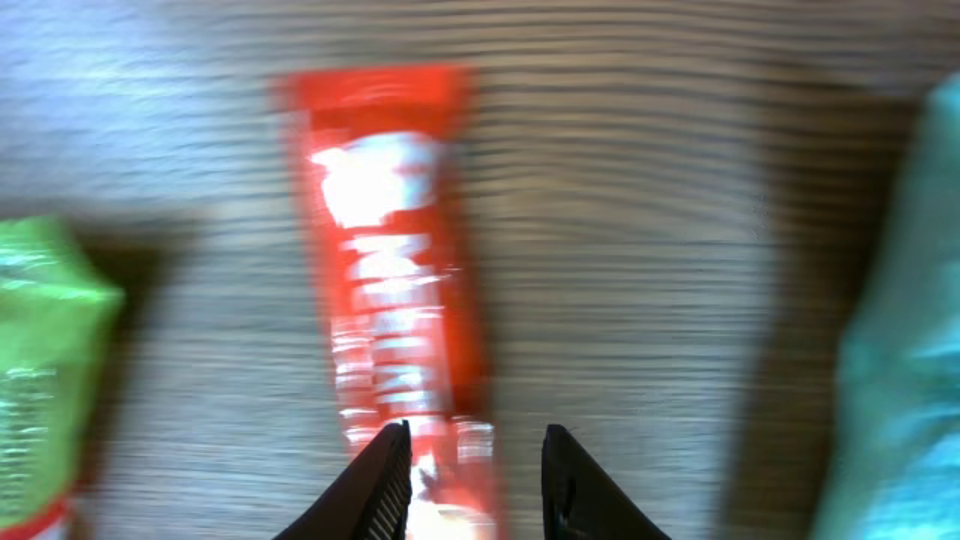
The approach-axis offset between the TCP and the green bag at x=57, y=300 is 1.5 cm.
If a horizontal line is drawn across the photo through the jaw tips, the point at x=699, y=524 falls below it.
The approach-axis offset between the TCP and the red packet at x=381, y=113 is 2.9 cm.
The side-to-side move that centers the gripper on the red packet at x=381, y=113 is 1.9 cm to the left.
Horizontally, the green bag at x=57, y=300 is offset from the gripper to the left.
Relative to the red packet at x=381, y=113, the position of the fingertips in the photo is lower.
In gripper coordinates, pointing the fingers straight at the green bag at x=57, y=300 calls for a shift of 8.6 cm to the left and 2.4 cm up.
